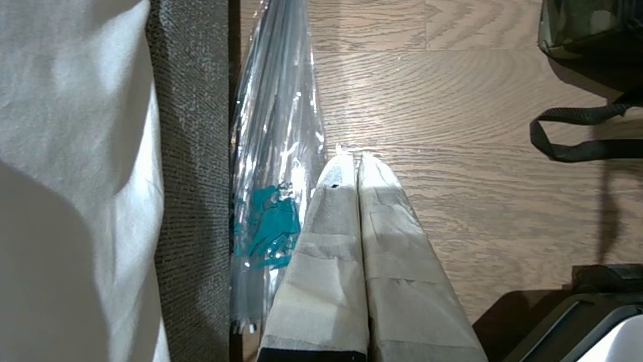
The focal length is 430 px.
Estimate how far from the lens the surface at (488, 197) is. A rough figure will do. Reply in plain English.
Along the camera's viewing axis, the surface at (488, 197) is 0.58 m out.
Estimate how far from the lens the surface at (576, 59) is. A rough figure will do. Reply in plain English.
Along the camera's viewing axis, the surface at (576, 59) is 0.57 m out.
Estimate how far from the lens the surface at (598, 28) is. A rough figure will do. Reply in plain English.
Along the camera's viewing axis, the surface at (598, 28) is 0.48 m out.
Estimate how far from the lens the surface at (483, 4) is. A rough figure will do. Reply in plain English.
Along the camera's viewing axis, the surface at (483, 4) is 0.60 m out.
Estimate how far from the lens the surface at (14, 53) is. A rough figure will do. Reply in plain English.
Along the camera's viewing axis, the surface at (14, 53) is 0.17 m out.
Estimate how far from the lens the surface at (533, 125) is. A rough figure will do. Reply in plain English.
Along the camera's viewing axis, the surface at (533, 125) is 0.58 m out.
